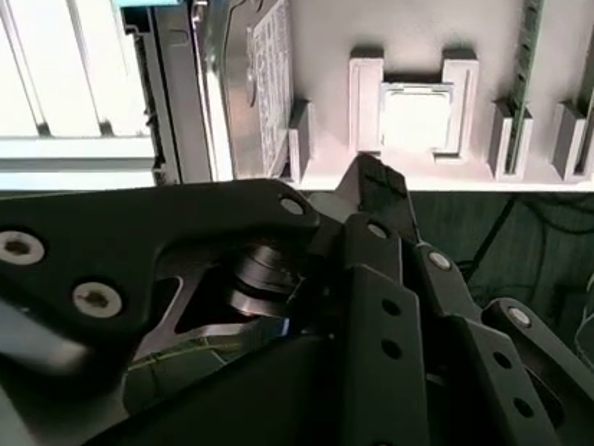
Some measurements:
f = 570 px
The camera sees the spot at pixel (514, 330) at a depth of 11.2 centimeters.
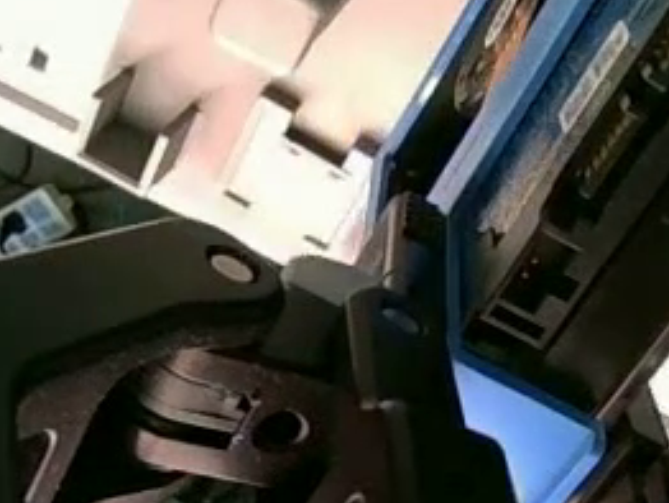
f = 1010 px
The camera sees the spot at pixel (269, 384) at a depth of 10.7 centimeters.
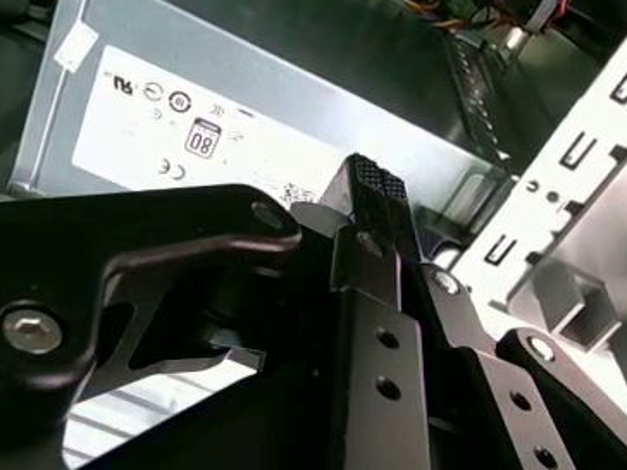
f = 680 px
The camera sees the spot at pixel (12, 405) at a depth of 6.7 centimeters.
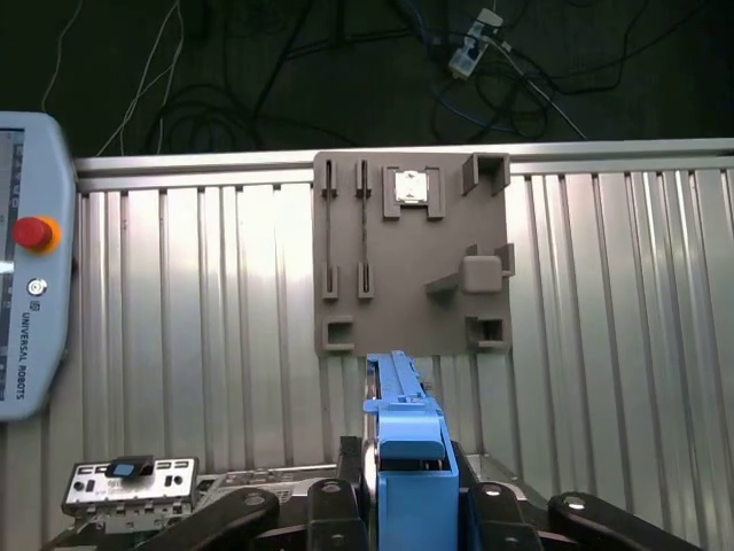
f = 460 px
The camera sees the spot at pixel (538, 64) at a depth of 138.8 centimeters.
